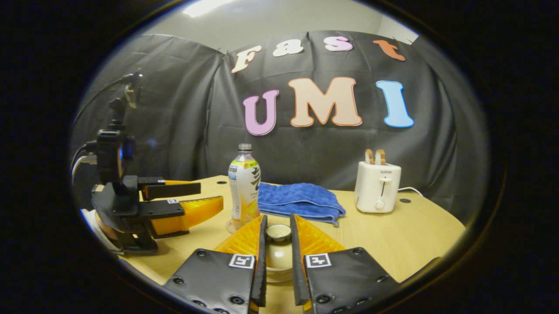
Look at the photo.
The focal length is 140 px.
Query: How far is the bottle at (243, 187) located from the spot at (344, 70), in millimeters?
Result: 875 mm.
Query: How far is the spot at (384, 180) located from the cream teacup lid at (278, 255), in millimeters?
Result: 372 mm.
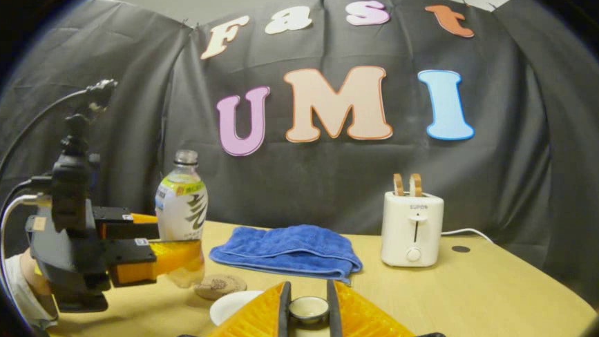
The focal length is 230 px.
Query: How far is the folded blue cloth at (290, 248) located from the cream toaster at (412, 228), in millimeters?
Result: 262 mm.
Query: How far is the round brown coaster at (220, 284) located from the spot at (245, 54), in millimeters?
Result: 1124 mm.
